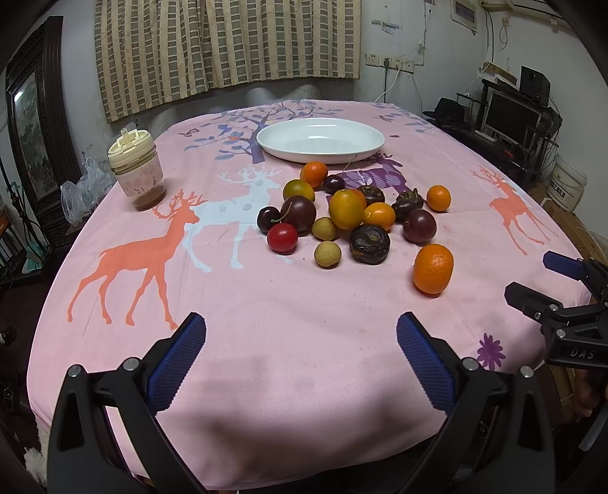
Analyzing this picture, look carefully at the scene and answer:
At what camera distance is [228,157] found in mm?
429

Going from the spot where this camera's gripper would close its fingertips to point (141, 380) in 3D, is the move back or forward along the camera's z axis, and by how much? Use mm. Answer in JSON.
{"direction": "back", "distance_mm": 73}

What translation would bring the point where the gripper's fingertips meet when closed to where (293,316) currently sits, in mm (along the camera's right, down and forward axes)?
(-6, 20, 60)

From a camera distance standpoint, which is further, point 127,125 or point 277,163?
point 127,125

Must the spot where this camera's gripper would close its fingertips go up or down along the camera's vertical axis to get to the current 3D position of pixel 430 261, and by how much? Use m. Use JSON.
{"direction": "up", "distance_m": 0.025}

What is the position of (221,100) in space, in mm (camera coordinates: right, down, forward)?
(-428, -812, 1023)

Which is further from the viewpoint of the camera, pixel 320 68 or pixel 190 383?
pixel 320 68

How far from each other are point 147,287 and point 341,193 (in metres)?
0.228

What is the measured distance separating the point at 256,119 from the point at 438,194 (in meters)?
0.559

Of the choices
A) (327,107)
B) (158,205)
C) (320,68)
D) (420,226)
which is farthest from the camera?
(320,68)

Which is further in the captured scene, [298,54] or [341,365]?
[298,54]

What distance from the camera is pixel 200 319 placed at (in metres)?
0.102

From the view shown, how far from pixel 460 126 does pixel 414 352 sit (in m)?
1.445

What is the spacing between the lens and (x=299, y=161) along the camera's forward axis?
1.204ft

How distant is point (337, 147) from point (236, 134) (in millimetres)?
266

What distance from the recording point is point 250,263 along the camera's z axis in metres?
0.234

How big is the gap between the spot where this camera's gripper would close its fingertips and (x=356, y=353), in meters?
0.068

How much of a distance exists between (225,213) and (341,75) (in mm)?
1119

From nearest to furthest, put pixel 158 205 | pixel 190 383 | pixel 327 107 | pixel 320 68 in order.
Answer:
1. pixel 190 383
2. pixel 158 205
3. pixel 327 107
4. pixel 320 68

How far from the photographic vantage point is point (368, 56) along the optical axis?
0.957 metres

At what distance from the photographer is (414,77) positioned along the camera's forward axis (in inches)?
41.26

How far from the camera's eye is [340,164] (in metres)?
0.379

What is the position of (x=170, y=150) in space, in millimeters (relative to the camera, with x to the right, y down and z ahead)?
(-329, -252, 487)

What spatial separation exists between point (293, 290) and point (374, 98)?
1.412m

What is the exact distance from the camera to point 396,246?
242mm

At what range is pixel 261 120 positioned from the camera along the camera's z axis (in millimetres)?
592

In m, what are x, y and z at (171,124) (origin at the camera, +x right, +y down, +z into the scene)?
(-0.732, -0.712, 1.038)
